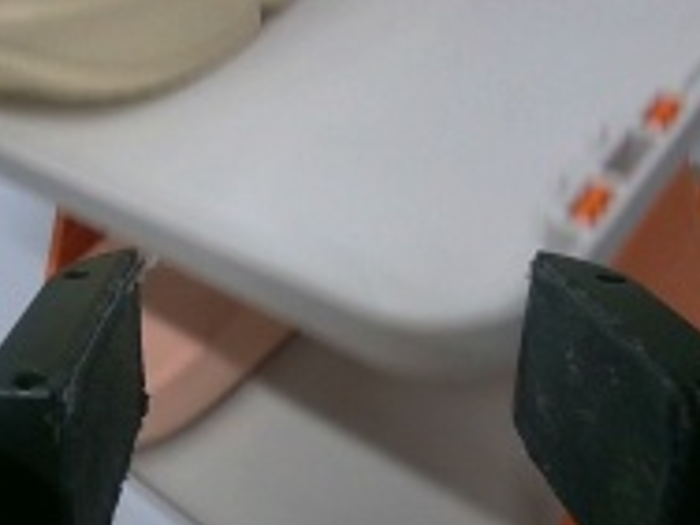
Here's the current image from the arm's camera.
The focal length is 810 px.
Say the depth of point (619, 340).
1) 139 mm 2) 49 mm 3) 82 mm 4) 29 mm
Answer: 3) 82 mm
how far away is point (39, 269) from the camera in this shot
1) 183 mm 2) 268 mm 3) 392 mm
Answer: 3) 392 mm
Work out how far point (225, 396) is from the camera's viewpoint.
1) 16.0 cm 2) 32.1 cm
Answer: 2) 32.1 cm
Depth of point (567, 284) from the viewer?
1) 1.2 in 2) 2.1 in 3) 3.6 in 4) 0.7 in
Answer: 3) 3.6 in
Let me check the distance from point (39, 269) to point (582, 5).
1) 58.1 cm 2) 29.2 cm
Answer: 2) 29.2 cm
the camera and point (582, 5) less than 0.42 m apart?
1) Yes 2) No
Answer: 1) Yes
